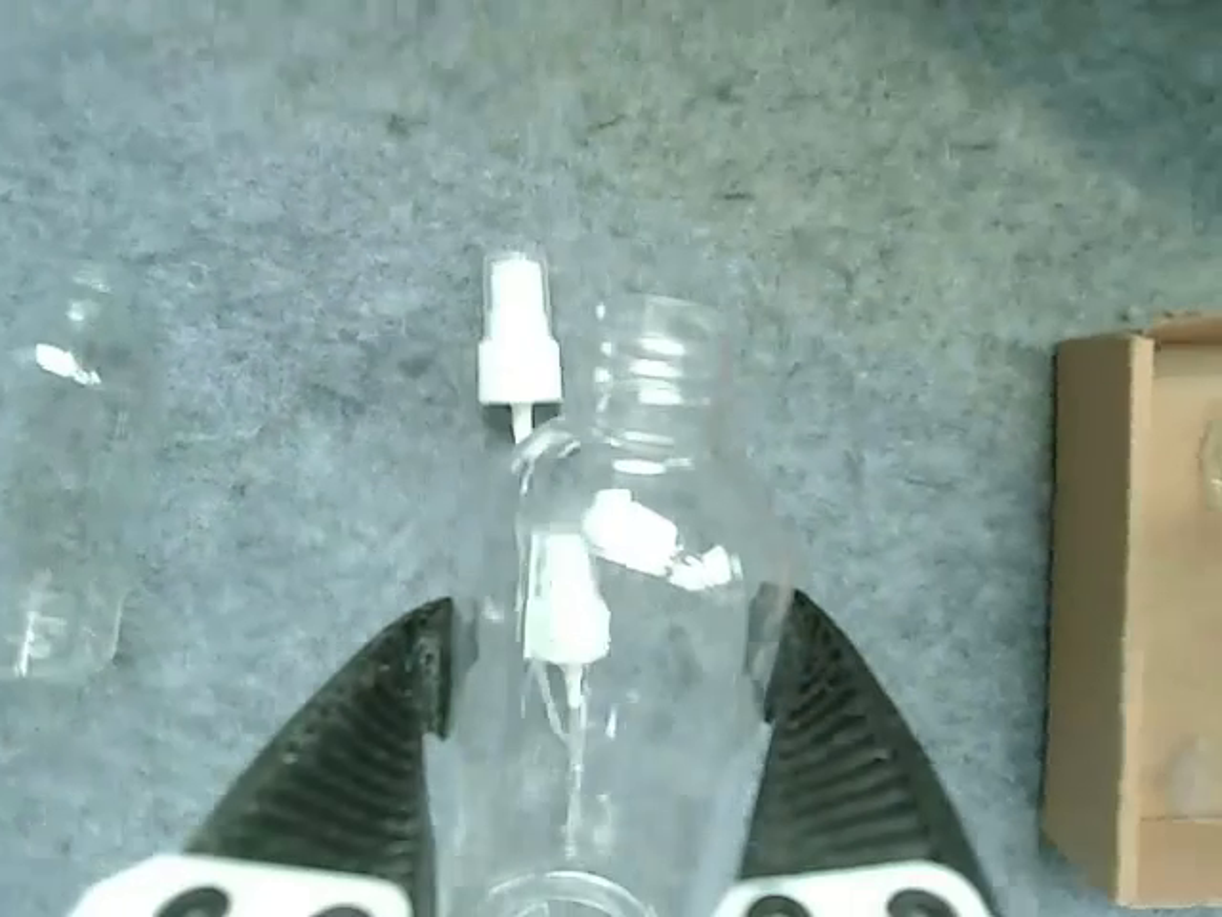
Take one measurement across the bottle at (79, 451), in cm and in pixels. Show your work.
Actual span ≈ 12.1 cm
Endpoints: (79, 266), (79, 681)
Apparent span = 681 - 266 = 415 px
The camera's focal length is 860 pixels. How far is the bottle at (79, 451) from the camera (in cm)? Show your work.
Distance from the camera = focal length · actual span / apparent span = 860 · 12.1 / 415 = 25.1 cm
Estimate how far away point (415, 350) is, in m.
0.247
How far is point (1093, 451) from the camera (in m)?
0.228
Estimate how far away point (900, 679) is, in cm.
26.0
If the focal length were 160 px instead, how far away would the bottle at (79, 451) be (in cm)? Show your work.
Distance from the camera = focal length · actual span / apparent span = 160 · 12.1 / 415 = 4.7 cm
